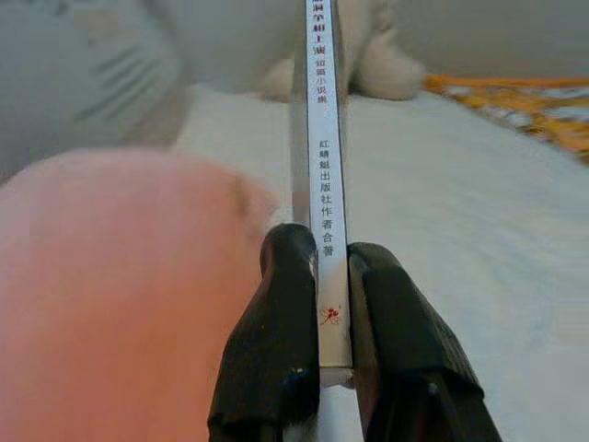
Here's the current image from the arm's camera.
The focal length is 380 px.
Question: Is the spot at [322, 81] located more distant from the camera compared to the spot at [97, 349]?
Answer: No.

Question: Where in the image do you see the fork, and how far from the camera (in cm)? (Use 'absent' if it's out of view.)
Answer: absent

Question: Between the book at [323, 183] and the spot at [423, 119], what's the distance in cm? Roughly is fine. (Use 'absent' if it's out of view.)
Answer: Approx. 87 cm.

